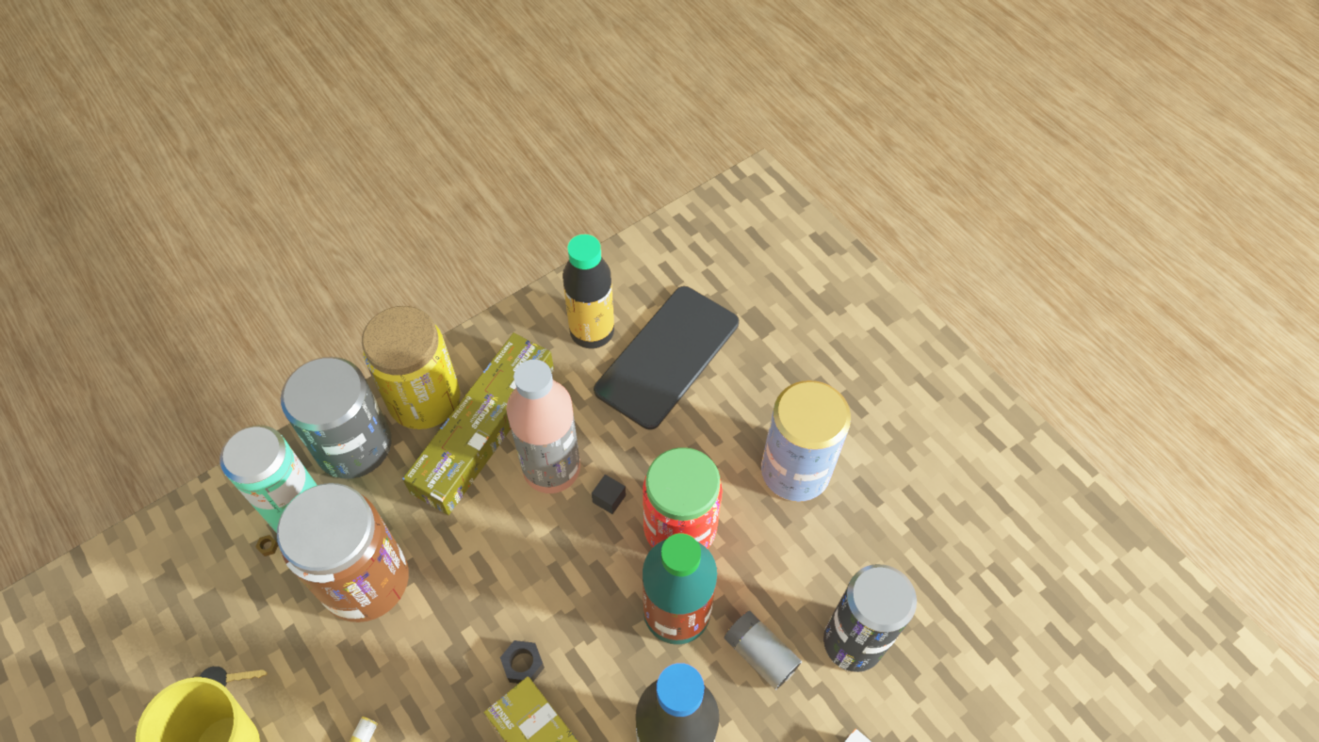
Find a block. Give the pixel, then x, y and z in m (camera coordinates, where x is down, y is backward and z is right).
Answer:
[609,493], at (0.113, -0.944, -0.046)

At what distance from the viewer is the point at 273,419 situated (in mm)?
2030

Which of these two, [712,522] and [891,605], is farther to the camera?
[712,522]

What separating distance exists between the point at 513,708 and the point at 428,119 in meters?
1.862

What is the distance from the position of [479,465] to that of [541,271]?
1.281m

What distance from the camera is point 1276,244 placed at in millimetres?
2258

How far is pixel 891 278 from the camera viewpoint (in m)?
1.094

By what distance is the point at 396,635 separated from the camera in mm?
901

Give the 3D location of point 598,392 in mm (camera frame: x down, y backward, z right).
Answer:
(21, -1014, -60)

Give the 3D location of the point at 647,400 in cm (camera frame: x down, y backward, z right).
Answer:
(2.9, -100.9, -1.2)

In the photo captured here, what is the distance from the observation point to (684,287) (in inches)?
42.36

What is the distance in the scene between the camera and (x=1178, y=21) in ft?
8.547

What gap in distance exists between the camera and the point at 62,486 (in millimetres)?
1956

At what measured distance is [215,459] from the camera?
1.986 m

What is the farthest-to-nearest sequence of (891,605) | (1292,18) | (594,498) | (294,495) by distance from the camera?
(1292,18) > (594,498) > (294,495) > (891,605)

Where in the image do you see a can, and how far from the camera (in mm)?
(805, 440), 863 mm

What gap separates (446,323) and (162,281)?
2.042 feet

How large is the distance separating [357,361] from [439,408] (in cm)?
119.4

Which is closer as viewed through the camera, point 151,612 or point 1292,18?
point 151,612
